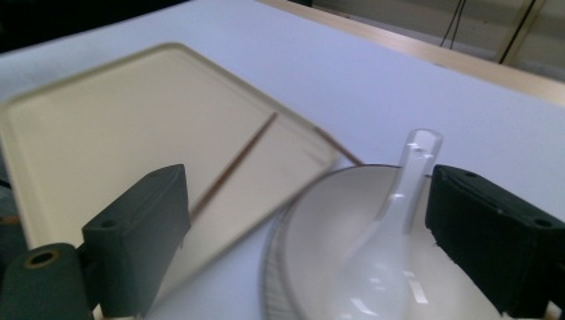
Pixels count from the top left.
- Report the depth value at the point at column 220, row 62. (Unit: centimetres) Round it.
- 45 cm
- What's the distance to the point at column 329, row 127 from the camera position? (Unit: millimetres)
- 324 mm
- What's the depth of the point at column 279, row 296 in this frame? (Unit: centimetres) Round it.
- 18 cm
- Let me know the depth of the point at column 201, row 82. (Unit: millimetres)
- 404 mm
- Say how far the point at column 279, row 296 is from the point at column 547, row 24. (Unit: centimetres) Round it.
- 153 cm
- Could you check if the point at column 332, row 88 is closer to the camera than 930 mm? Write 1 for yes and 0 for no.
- 1
